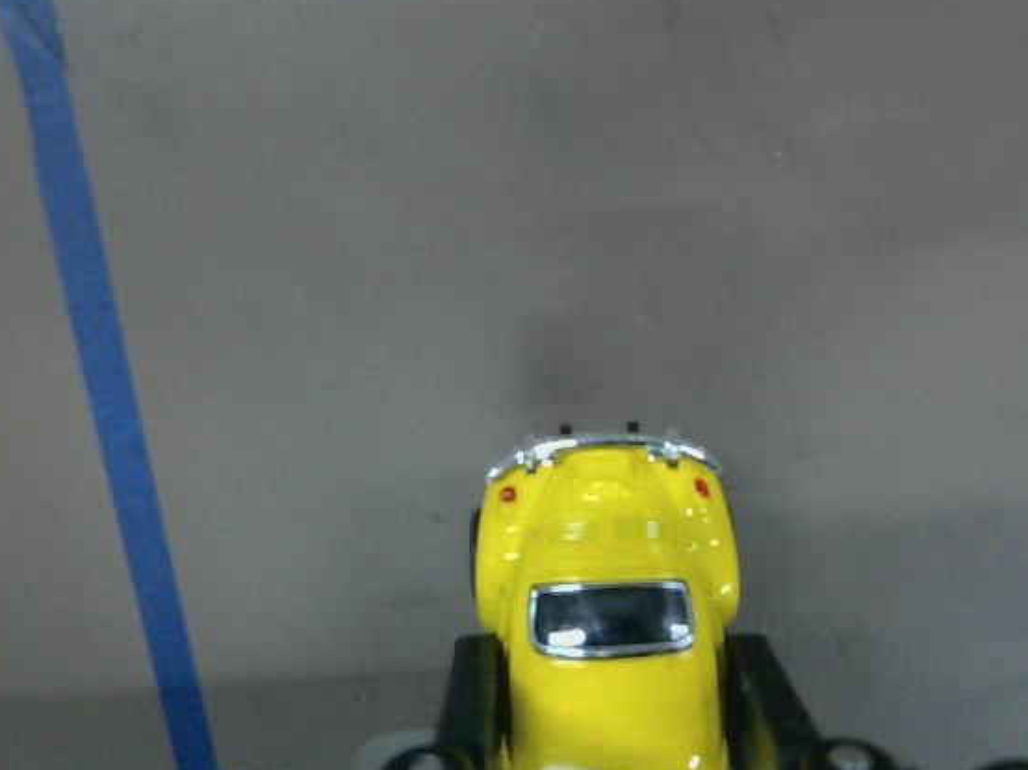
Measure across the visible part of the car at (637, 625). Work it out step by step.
Physical size ≈ 4.2 cm
Edges: (483, 625), (726, 625)
Size in the image = 726 - 483 = 243 px
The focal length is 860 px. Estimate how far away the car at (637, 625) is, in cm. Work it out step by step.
Distance from the camera = focal length × physical size / size in the image = 860 × 4.2 / 243 = 14.9 cm
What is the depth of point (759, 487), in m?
0.193
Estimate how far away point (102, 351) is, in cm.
18.2
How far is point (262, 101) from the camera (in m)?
0.167
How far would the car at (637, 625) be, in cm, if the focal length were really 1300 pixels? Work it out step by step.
Distance from the camera = focal length × physical size / size in the image = 1300 × 4.2 / 243 = 22.5 cm
